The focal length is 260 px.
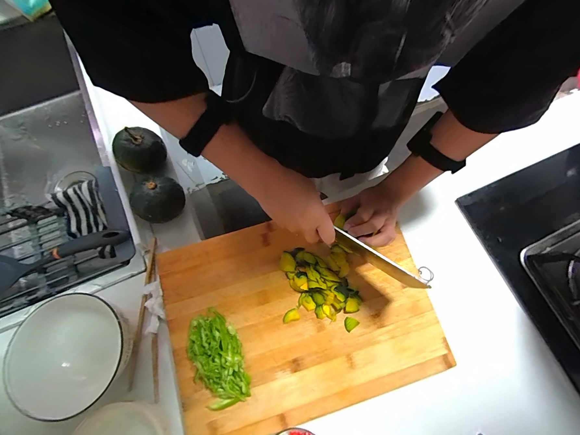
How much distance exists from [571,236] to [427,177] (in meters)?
0.311

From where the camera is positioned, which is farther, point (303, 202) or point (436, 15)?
point (303, 202)

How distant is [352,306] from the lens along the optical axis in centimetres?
41.9

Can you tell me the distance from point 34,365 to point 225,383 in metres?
0.249

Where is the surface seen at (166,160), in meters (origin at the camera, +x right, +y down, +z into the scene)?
(-0.231, -0.107, 0.486)

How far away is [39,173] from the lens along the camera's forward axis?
717 millimetres

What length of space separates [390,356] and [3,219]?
765mm

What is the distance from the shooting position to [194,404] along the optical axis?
380 millimetres

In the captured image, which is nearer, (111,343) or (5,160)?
(111,343)

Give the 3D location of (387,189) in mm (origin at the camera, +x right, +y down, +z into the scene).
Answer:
(154, -44, 411)

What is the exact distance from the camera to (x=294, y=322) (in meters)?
0.416

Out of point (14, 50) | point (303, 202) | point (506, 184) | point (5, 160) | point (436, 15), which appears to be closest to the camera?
point (436, 15)

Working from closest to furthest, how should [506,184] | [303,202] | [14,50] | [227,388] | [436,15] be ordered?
1. [436,15]
2. [303,202]
3. [227,388]
4. [506,184]
5. [14,50]

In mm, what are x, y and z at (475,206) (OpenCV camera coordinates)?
(343, -19, 482)

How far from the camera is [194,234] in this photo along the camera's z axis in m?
0.468

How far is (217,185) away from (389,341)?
3.459ft

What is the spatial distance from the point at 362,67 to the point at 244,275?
33.4cm

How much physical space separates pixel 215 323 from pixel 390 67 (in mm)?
412

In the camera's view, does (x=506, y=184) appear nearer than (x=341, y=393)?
No

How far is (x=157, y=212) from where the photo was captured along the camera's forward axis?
42.4 centimetres

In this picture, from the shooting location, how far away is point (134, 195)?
41.4 cm

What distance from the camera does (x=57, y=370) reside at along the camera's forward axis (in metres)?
0.353

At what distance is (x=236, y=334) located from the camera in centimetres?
40.7
